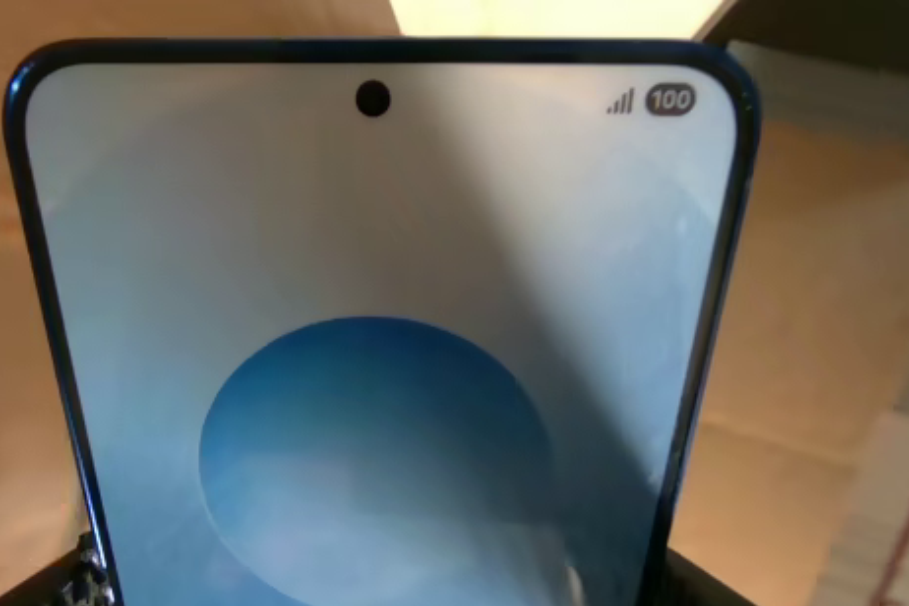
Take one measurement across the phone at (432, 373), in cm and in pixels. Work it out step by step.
Actual size ≈ 7.6 cm
Edge pixels: (58, 373), (703, 373)
Apparent size = 703 - 58 = 645 px
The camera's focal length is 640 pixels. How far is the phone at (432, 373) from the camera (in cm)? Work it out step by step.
Depth = focal length * actual size / apparent size = 640 * 7.6 / 645 = 7.5 cm
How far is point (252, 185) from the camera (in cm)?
6.8
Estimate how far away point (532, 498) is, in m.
0.081
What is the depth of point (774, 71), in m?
0.824
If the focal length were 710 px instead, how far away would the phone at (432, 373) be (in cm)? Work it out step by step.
Depth = focal length * actual size / apparent size = 710 * 7.6 / 645 = 8.4 cm
